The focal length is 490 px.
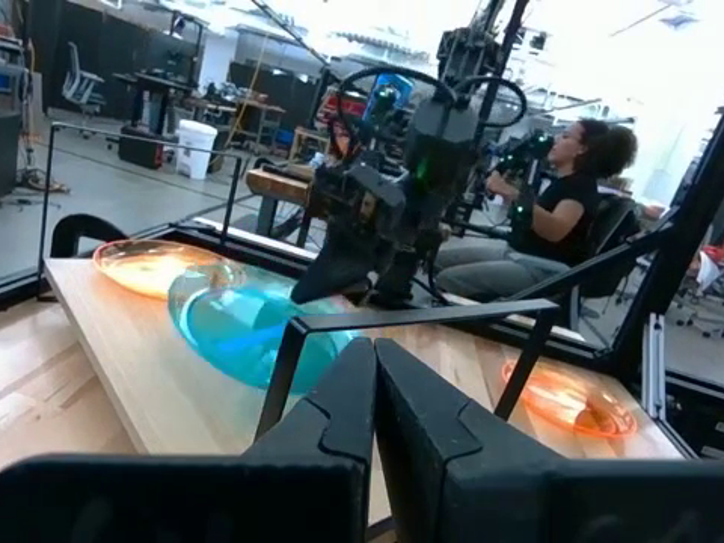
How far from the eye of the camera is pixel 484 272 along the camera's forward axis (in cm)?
199.8

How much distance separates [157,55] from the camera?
4.529 meters

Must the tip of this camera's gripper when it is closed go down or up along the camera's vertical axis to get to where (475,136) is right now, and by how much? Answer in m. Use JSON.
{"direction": "up", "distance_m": 0.144}

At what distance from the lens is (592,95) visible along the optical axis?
438.1 centimetres

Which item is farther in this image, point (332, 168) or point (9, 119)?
point (9, 119)

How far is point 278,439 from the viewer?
61mm

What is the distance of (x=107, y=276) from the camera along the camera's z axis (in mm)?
480

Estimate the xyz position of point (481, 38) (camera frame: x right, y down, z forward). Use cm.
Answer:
(14.7, -28.7, 61.0)

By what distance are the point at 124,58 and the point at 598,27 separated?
4.296 metres

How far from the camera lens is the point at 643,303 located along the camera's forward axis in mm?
733

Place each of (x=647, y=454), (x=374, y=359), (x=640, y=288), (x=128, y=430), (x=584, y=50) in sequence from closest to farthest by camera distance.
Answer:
(x=374, y=359) → (x=128, y=430) → (x=647, y=454) → (x=640, y=288) → (x=584, y=50)

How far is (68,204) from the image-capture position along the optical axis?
323.8cm

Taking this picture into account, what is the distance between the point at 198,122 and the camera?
478.8cm

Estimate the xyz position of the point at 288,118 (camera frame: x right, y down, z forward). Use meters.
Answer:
(-0.702, -1.454, 4.617)

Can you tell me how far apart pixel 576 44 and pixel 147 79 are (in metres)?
3.903

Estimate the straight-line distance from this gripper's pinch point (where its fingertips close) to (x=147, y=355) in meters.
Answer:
0.318

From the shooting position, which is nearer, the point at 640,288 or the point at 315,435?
the point at 315,435

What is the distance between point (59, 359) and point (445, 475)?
0.442 metres

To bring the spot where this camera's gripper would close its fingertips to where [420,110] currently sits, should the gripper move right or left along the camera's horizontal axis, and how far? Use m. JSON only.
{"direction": "right", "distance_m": 0.049}

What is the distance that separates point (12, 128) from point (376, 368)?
395.6cm

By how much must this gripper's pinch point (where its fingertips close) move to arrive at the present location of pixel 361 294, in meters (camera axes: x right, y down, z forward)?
(-0.005, 0.005, 0.410)

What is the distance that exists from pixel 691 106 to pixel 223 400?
201.47 inches

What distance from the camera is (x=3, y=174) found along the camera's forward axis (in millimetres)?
3092

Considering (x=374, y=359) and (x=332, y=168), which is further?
(x=332, y=168)

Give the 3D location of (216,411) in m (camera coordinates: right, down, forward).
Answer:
(-0.102, 0.097, 0.333)

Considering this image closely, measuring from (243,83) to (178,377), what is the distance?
4.749 metres

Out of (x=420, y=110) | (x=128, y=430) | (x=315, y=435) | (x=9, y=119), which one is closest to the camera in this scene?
(x=315, y=435)
